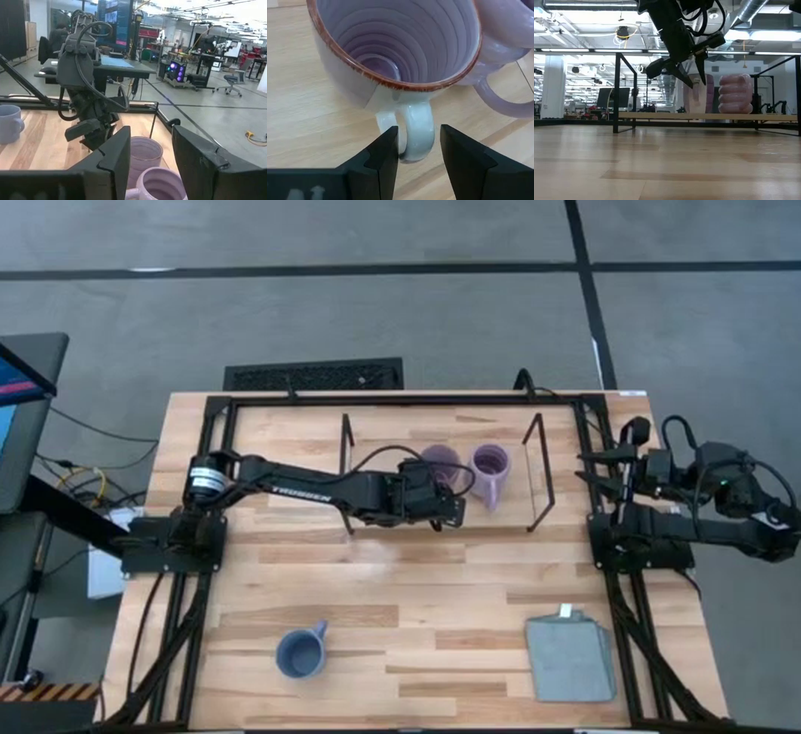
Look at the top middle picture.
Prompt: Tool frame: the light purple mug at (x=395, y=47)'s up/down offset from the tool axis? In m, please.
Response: That's 0.05m up, gripper frame.

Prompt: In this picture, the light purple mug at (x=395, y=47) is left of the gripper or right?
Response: Left, judging by the image.

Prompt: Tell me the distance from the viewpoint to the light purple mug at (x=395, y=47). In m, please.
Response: Somewhere near 0.15m.

